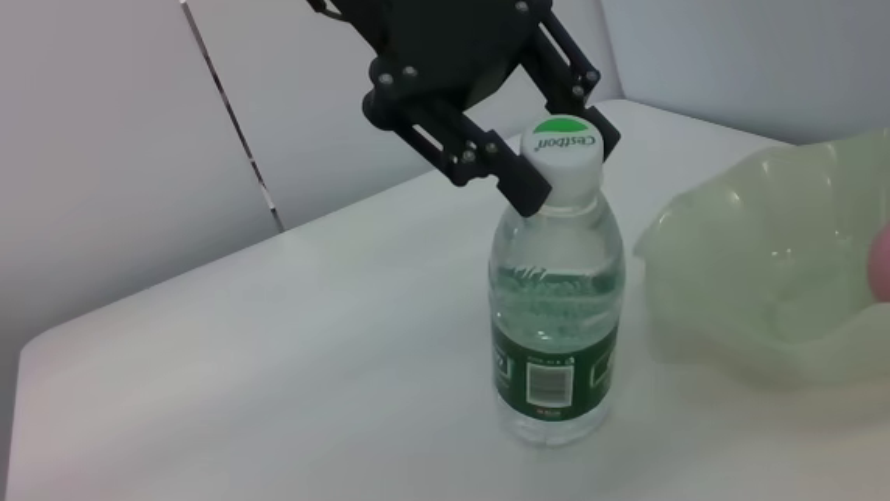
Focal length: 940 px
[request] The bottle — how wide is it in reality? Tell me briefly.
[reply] 61 millimeters, roughly.
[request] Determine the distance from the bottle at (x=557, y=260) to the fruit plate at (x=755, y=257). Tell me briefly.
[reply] Roughly 191 millimeters in a straight line.
